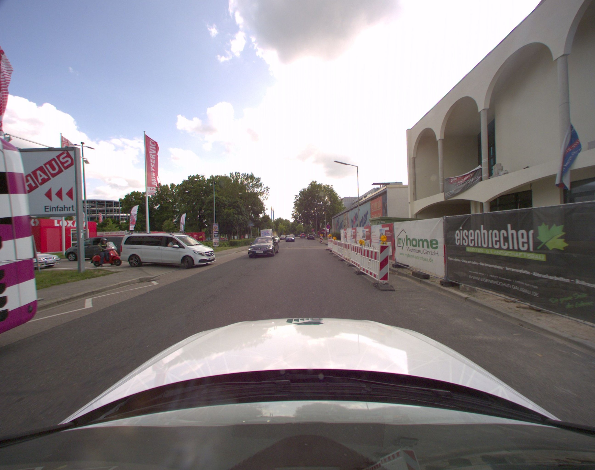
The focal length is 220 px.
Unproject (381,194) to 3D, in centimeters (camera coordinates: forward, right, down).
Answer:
(3132, 1129, -550)

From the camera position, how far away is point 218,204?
50.0m

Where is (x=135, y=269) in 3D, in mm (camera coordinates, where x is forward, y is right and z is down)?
(11796, -8799, 1860)

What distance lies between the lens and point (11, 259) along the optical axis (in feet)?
10.7

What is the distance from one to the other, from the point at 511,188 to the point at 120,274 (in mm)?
20292

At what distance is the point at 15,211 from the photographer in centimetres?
337

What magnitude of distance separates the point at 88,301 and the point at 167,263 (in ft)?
21.0

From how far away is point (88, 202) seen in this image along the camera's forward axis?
2238 cm

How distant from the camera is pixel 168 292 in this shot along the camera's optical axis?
6.46 metres

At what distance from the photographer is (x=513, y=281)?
14.6ft

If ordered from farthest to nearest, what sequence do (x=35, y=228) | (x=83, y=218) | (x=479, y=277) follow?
(x=83, y=218)
(x=479, y=277)
(x=35, y=228)

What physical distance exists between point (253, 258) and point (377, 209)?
23.6m

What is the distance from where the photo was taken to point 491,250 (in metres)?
4.91

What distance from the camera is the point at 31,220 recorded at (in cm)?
355

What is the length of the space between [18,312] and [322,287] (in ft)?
19.0

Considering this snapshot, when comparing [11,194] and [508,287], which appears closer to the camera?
[11,194]

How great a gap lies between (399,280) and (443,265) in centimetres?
151

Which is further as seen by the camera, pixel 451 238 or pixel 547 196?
pixel 547 196

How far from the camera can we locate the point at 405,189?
91.9ft

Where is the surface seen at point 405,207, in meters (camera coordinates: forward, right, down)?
(27.98, 13.12, -3.21)

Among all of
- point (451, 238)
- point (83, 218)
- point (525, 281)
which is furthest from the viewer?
point (83, 218)

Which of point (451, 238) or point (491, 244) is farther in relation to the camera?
point (451, 238)

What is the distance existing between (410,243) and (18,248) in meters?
9.79
